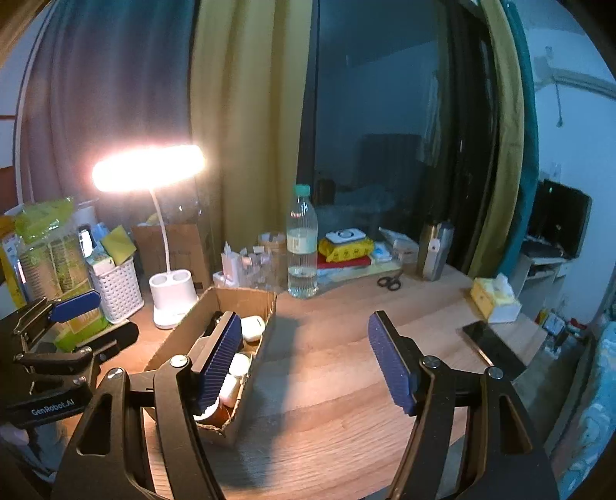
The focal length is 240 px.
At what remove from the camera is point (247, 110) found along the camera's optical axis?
46.1cm

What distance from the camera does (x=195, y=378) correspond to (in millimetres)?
72

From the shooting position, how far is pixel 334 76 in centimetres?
59.7

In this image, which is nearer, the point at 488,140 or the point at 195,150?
the point at 195,150

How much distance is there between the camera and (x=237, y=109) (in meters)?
0.450

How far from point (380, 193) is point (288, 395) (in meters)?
0.772

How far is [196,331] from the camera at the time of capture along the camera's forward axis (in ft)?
1.128

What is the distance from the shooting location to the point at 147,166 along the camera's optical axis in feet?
0.790

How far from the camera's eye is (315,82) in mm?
575

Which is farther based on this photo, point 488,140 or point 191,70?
point 488,140

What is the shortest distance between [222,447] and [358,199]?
797 mm

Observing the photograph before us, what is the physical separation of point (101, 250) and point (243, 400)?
1.274 ft

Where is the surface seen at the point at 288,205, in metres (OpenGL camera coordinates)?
(-0.040, 0.117, -0.590)

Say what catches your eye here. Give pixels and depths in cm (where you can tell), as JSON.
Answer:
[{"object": "long desk", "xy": [347, 365], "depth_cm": 33.4}, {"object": "tall clear water bottle", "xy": [302, 254]}]

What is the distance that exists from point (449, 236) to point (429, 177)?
63.8 cm

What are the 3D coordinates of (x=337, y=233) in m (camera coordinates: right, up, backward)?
(0.087, 0.048, -0.611)

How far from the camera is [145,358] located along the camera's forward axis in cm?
30.3
